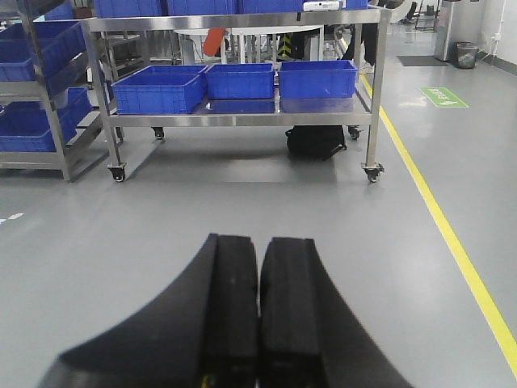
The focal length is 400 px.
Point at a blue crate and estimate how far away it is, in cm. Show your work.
Position in the image: (324, 78)
Edge pixels: (280, 80), (355, 78)
Apparent span = √((355 − 280)² + (80 − 78)²) = 75 px
Actual span ≈ 43.8 cm
Depth = focal length × actual span ÷ apparent span = 400 × 43.8 ÷ 75 = 233.6 cm
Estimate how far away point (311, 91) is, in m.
2.390
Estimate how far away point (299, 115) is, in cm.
208.0
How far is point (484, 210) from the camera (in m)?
1.886
